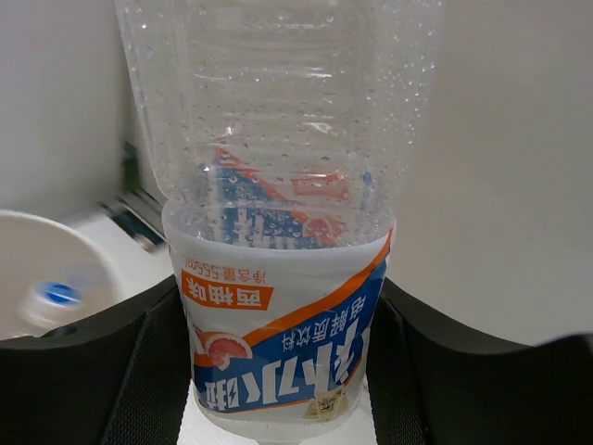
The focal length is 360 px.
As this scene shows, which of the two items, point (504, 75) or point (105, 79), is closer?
point (504, 75)

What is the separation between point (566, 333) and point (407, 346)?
0.309 m

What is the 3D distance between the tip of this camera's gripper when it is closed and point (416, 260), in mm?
250

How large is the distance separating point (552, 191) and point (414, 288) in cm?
16.1

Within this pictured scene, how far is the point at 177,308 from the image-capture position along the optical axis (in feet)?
0.363

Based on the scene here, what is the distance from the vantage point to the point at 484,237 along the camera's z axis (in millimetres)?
312

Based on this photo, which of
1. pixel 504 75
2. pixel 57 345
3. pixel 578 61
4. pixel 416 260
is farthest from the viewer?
pixel 416 260

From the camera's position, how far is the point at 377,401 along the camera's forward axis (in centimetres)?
10.9

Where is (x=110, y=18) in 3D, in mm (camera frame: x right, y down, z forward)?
(-249, -281, 479)

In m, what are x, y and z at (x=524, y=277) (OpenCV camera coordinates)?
(0.193, 0.042, 0.304)

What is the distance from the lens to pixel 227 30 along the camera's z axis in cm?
11.1

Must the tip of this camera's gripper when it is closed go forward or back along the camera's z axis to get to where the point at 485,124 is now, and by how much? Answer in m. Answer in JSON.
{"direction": "forward", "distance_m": 0.124}

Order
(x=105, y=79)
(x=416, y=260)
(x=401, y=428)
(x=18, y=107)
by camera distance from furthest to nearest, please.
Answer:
(x=105, y=79), (x=18, y=107), (x=416, y=260), (x=401, y=428)

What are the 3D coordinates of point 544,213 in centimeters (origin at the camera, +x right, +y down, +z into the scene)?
(18.9, -1.1, 27.4)

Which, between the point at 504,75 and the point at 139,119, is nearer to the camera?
the point at 504,75

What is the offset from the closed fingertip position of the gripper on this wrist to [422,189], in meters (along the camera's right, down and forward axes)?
(0.120, -0.051, 0.179)

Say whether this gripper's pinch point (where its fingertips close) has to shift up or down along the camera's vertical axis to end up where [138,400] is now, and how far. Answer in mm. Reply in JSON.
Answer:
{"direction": "down", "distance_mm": 24}

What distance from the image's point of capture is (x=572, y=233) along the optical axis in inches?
10.55

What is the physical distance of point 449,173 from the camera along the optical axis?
12.06 inches

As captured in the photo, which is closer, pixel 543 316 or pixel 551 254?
pixel 551 254

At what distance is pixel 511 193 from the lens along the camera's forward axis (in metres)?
0.283

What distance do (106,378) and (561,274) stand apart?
0.328 m

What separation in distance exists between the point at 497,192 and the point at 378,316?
0.773 ft

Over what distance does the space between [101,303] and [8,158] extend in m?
0.393

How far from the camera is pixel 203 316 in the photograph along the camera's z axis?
8.9 centimetres

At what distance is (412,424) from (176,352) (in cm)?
7.1

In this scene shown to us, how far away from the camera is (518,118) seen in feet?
0.848
